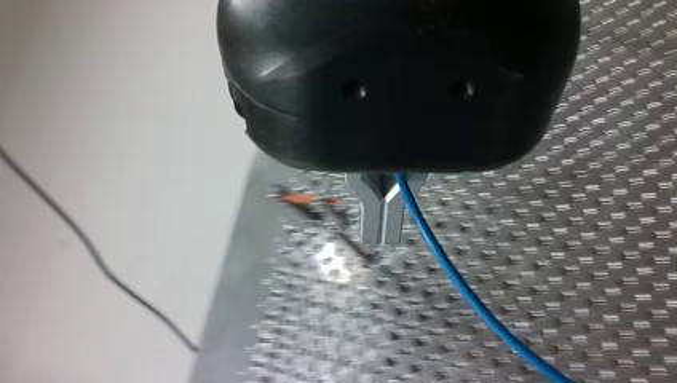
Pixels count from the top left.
Question: In three-dimensional space, how far apart are point (230, 198) and point (139, 193)? A rough figure will do.
Answer: approximately 11 cm

Question: What's the distance to point (29, 102) from the camera position? A rough figure will do.
Answer: approximately 59 cm

Question: If I'm looking through this camera, how far away is point (498, 181)? A rough figure will do.
Answer: approximately 40 cm

Question: Kindly provide the distance between point (621, 53) and point (106, 160). A rough figure will do.
Answer: approximately 52 cm

Question: How far back from the lens is point (621, 53)? A rough figure will do.
Answer: approximately 42 cm

